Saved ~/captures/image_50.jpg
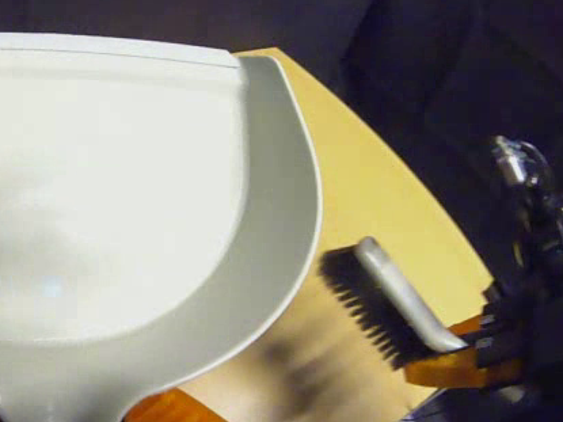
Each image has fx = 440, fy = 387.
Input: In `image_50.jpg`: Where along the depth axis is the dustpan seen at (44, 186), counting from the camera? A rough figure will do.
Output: The camera is separated from the dustpan seen at (44, 186) by 13 cm.
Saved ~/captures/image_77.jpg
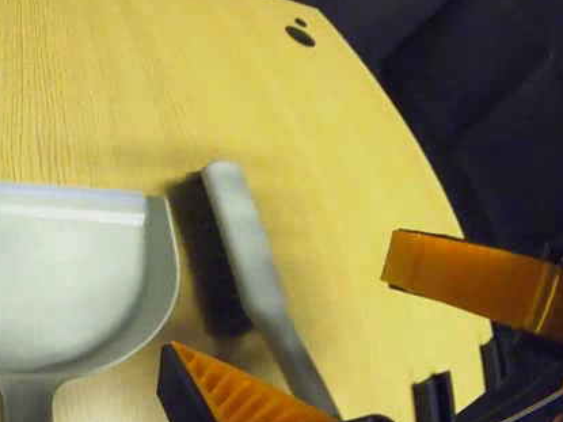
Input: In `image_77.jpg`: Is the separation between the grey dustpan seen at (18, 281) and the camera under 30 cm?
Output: Yes.
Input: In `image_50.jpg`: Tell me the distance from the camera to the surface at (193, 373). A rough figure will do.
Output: The distance from the camera to the surface at (193, 373) is 12 cm.
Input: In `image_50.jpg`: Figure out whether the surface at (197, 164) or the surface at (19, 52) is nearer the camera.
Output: Of the surface at (19, 52) and the surface at (197, 164), the camera is closer to the surface at (19, 52).
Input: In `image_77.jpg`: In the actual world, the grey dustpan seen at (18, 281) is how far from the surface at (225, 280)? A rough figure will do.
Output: A straight line from the grey dustpan seen at (18, 281) to the surface at (225, 280) would be 14 cm long.
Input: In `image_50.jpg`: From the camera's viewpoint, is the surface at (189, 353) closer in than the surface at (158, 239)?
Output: Yes.
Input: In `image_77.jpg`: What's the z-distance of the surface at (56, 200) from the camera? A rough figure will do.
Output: The depth at the surface at (56, 200) is 24 cm.
